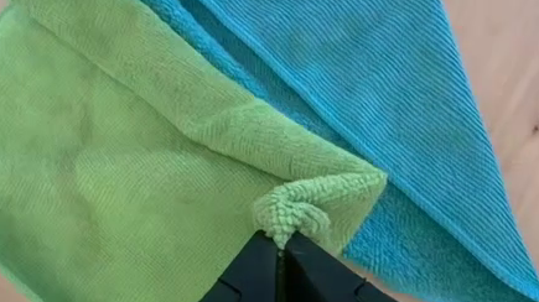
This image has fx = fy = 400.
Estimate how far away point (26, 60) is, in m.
0.219
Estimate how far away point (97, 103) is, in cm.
21.2
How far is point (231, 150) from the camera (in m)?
0.189
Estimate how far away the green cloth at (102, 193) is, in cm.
21.0
